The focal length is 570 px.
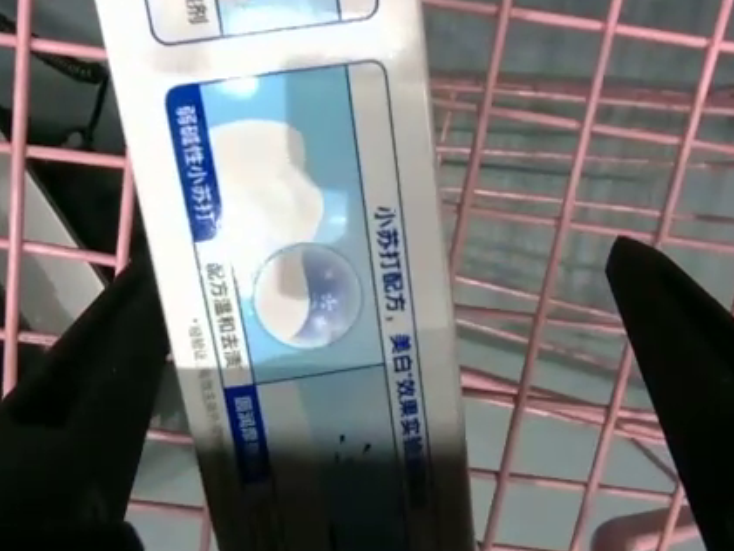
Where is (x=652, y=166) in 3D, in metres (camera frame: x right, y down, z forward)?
(0.354, -0.135, 0.726)

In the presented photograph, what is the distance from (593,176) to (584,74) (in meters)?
0.13

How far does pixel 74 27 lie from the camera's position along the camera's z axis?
731mm

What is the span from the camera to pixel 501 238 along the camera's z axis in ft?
2.46

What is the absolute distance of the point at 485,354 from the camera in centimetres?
76.3

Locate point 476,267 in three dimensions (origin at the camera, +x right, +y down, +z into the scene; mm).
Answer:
(141, -9, 757)

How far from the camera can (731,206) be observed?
73.5cm

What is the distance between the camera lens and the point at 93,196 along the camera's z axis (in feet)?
2.09

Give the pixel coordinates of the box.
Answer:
(292, 295)

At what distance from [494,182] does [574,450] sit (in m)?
0.37

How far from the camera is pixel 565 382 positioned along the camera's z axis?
764 millimetres

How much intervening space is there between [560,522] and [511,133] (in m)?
0.53

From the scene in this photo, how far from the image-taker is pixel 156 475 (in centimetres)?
75.3

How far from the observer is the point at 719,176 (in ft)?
2.39
